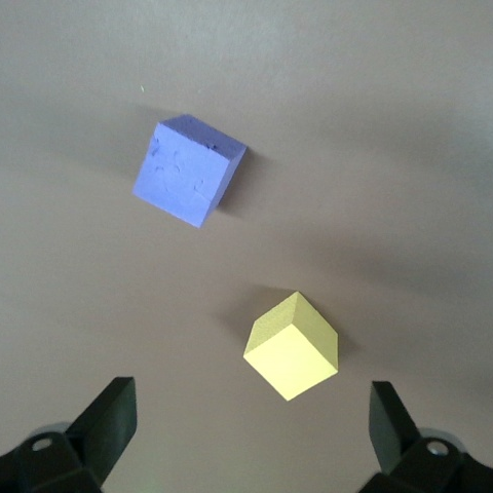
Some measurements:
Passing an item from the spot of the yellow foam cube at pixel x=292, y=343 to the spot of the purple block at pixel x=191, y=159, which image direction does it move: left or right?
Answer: left
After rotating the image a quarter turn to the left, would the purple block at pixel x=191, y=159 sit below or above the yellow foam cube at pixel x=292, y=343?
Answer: below
